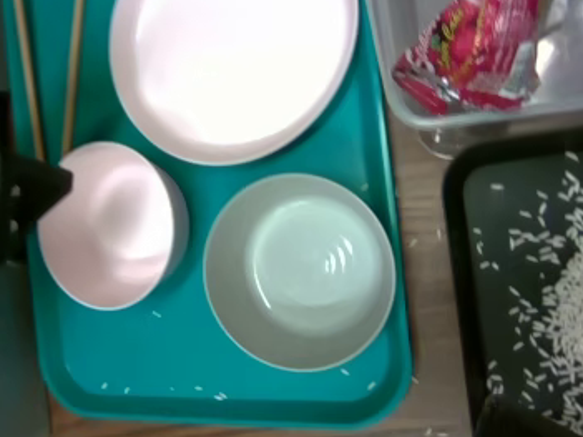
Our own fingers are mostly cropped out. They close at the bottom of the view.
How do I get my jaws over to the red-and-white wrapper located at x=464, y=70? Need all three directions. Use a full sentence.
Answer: Travel 112 mm to the right, 34 mm up and 180 mm forward.
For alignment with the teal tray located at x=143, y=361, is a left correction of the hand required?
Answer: yes
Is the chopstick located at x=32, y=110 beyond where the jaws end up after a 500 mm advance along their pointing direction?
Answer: no
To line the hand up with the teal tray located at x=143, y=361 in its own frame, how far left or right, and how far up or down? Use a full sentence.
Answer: Move the gripper 58 mm to the left and 205 mm down.
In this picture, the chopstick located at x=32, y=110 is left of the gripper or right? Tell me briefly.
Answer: Hmm, left.
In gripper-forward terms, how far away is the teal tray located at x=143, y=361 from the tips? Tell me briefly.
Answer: 273 mm forward.
